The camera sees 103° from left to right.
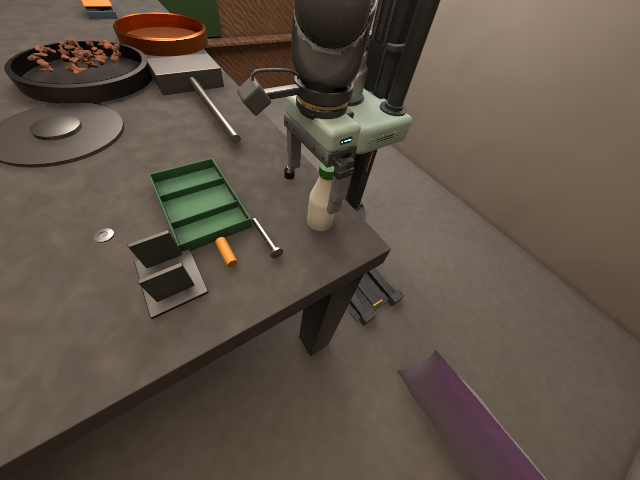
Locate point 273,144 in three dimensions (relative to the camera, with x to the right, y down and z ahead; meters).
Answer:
(-0.132, -0.271, 0.717)

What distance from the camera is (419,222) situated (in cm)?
169.4

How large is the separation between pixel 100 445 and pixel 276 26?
2972 millimetres

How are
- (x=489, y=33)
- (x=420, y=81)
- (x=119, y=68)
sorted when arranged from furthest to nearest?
(x=420, y=81), (x=489, y=33), (x=119, y=68)

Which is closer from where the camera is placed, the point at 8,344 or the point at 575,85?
the point at 8,344

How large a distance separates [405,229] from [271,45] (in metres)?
2.11

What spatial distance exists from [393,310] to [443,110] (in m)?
1.40

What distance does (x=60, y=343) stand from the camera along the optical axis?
36.7 cm

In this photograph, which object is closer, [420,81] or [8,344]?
[8,344]

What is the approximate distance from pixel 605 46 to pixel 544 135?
1.242ft

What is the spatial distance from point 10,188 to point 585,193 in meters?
2.14

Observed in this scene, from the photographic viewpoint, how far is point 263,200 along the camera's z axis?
58.2cm

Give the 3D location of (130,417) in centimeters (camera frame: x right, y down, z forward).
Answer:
(-69.5, 65.1, 92.8)

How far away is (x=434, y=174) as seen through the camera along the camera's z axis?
6.486 ft

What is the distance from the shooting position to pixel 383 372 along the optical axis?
1113 millimetres

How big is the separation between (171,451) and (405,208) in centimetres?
171.1

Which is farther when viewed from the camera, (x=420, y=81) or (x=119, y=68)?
(x=420, y=81)

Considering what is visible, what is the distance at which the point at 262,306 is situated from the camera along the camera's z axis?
0.43m

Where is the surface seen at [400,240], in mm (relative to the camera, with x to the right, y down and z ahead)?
(503, 3, 1581)

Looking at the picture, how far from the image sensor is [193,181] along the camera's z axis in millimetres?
588

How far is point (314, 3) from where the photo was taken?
8.48 inches

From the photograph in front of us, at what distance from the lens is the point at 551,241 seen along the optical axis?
1.50m

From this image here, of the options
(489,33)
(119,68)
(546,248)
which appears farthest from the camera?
(546,248)
